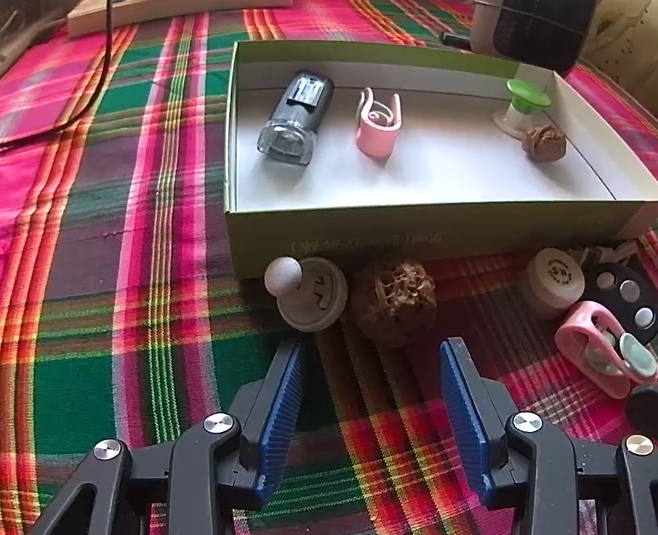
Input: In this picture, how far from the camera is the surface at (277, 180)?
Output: It's about 7.0 in away.
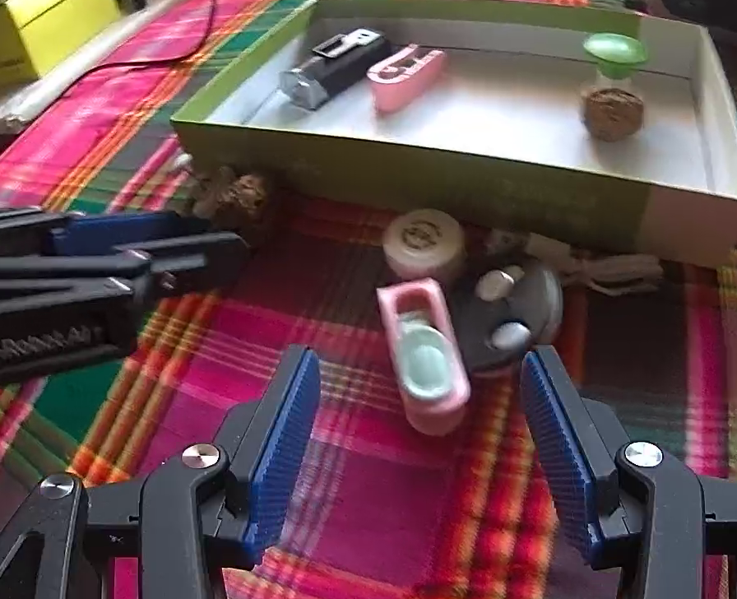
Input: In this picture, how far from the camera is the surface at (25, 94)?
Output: It's about 15.9 in away.
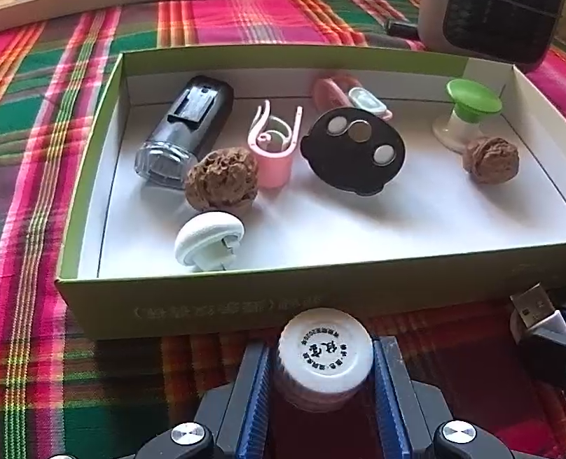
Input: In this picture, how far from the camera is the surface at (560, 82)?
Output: It's about 12.9 in away.
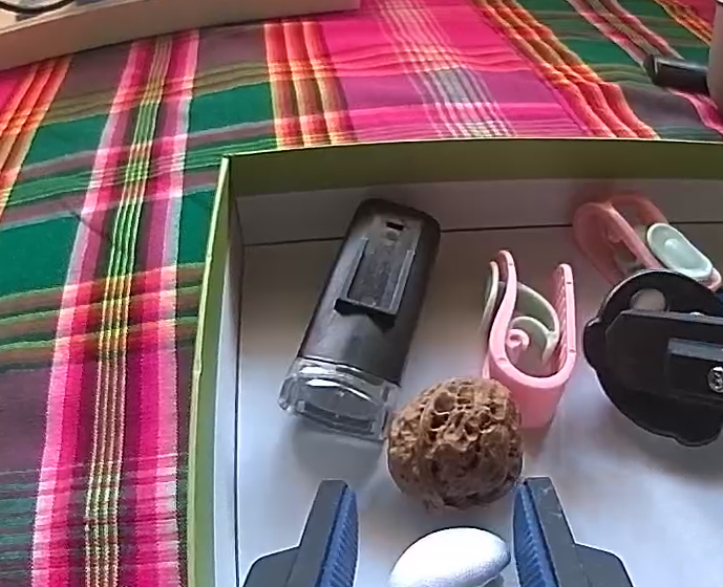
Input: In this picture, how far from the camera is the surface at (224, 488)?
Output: It's about 5.2 in away.
